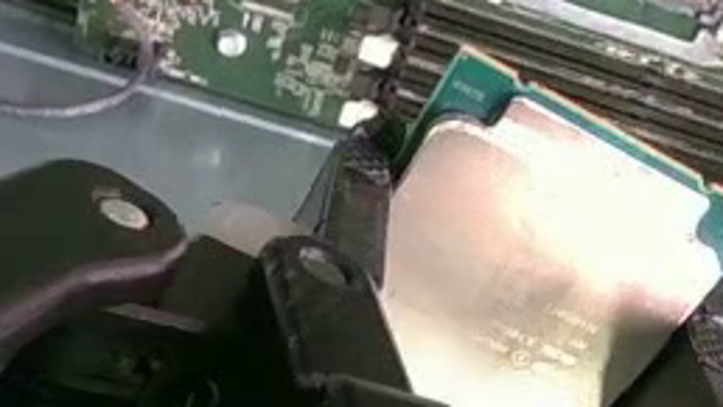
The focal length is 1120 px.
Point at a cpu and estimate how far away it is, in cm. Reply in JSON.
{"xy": [528, 282], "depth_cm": 15.0}
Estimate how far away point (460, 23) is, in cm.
31.1
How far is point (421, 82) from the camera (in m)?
0.321
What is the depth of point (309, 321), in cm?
10.5
